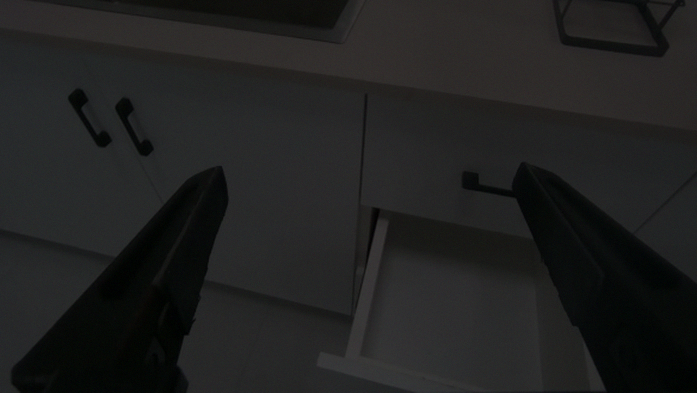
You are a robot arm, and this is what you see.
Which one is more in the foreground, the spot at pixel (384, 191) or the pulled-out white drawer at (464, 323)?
the spot at pixel (384, 191)
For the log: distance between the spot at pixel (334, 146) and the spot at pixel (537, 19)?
about 324 mm
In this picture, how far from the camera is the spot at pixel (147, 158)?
about 627 mm
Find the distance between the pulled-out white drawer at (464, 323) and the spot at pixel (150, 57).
about 608 mm
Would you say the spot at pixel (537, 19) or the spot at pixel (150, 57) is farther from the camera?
the spot at pixel (537, 19)
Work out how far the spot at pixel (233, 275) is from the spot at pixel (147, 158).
about 361 mm
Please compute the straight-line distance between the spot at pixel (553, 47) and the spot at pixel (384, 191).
about 276 mm
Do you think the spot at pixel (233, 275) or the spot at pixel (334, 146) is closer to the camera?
the spot at pixel (334, 146)
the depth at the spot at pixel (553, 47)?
about 473 mm
